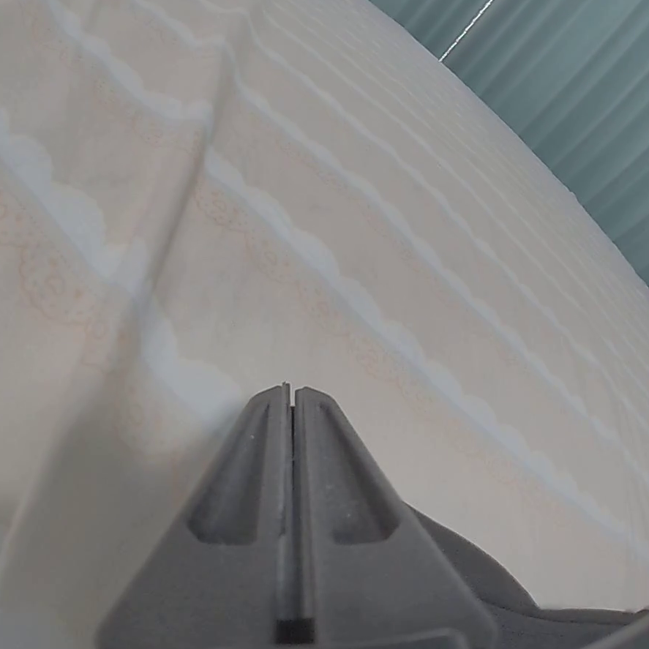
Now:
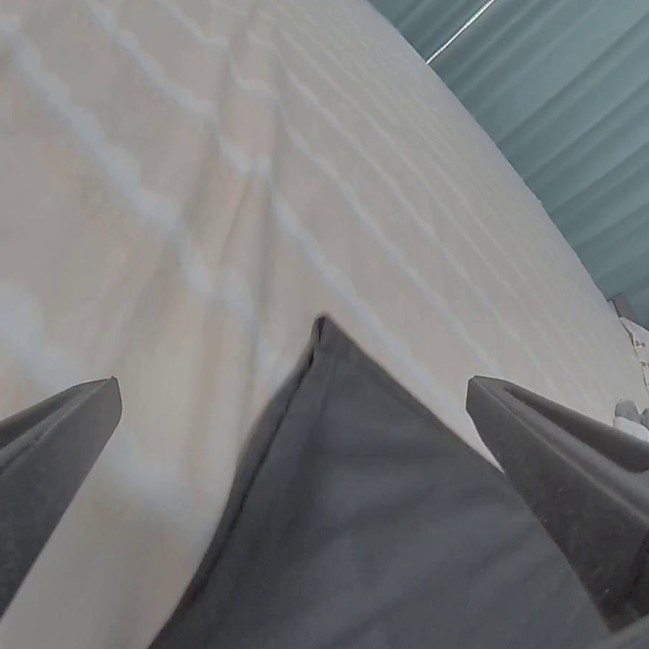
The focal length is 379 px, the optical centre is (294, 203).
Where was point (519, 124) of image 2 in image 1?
[538, 115]
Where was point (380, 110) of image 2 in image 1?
[407, 111]
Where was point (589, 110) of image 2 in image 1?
[611, 93]
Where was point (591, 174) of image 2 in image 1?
[620, 160]
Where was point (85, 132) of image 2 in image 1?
[27, 171]
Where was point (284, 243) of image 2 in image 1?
[323, 298]
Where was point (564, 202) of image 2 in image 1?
[595, 192]
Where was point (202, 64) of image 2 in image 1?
[194, 70]
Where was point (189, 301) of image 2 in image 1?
[191, 418]
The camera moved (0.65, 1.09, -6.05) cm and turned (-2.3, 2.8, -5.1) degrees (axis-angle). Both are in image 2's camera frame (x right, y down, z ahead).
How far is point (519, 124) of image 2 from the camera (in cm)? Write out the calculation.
Same point in image 1: (538, 115)
Lens distortion: too large to triangulate
Depth by eye ~ 133.2 cm
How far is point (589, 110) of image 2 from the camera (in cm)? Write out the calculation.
Same point in image 1: (611, 93)
Lens distortion: too large to triangulate
Depth by eye ~ 119.8 cm
